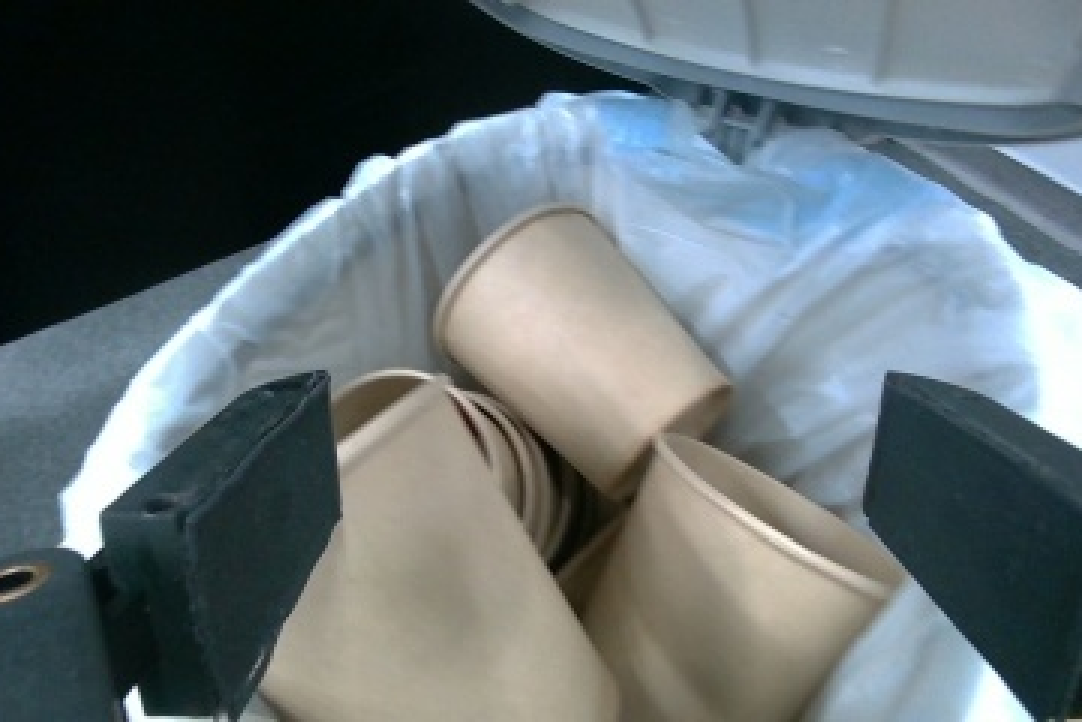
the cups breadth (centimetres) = 8
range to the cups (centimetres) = 20
